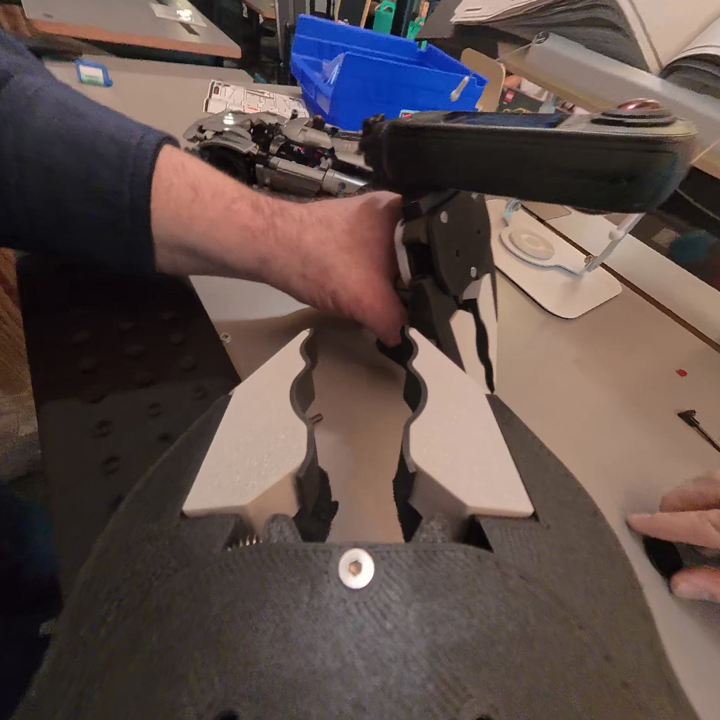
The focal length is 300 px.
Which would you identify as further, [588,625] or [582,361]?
[582,361]

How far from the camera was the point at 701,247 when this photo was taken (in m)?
1.274

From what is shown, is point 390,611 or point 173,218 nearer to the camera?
point 390,611

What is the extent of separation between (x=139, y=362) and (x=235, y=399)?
0.445ft

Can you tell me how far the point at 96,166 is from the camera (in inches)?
5.59

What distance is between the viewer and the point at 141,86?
1.507ft

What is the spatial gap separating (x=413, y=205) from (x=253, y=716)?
15.9 centimetres

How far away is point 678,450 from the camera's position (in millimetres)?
259

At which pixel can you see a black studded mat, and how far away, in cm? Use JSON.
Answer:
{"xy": [117, 370], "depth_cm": 17.7}

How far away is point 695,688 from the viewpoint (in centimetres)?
16.3

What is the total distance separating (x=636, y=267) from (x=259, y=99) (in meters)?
0.673

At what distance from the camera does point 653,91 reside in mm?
236

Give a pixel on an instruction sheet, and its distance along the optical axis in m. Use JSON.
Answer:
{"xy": [249, 97], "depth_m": 0.525}

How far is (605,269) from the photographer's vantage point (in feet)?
1.406

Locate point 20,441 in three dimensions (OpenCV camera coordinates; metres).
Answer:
(-0.902, 0.217, 0.802)

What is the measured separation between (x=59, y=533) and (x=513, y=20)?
528mm

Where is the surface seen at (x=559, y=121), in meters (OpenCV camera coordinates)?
(0.073, -0.088, 0.111)

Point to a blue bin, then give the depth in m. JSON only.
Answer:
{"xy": [374, 86], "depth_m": 0.465}

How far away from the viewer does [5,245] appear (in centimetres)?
16.2

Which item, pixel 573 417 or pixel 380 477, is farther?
pixel 573 417
